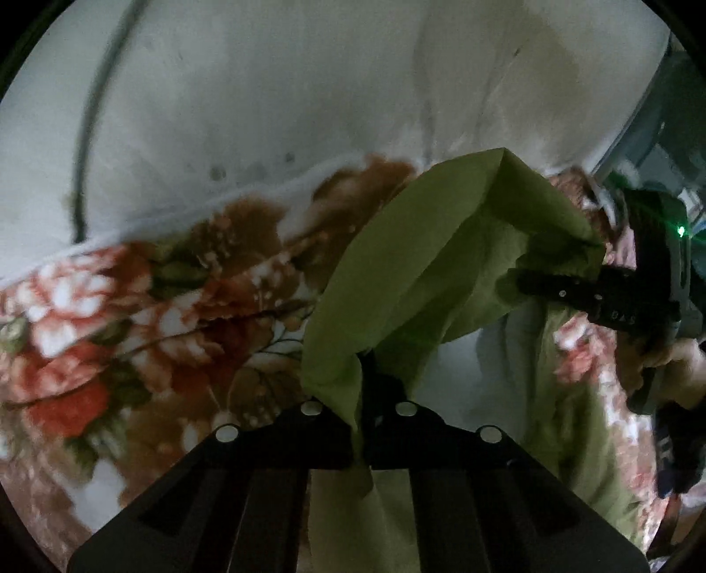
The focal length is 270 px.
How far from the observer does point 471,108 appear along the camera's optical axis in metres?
0.251

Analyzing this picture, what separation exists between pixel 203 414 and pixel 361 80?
29.2 cm

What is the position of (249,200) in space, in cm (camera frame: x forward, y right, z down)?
(21.2, -9.3, -7.8)

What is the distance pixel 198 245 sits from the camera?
0.194 m

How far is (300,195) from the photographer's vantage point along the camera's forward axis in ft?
0.751

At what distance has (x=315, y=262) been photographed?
0.231 m

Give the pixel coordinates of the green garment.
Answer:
(424, 273)

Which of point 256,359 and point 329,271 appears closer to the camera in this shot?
point 256,359

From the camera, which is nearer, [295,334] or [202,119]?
[202,119]

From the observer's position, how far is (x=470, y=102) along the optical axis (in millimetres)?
240

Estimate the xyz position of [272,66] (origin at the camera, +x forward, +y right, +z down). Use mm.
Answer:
(133, -59, -158)

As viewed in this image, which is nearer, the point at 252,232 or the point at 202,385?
the point at 202,385

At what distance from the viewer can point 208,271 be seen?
0.194m

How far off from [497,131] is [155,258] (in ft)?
1.459

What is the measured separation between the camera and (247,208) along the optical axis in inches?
8.33

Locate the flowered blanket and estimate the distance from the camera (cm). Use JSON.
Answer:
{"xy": [133, 318], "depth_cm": 15.3}

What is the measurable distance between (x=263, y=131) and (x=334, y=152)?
0.077 m

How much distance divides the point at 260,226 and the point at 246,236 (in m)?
0.015

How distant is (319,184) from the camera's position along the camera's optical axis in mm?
235
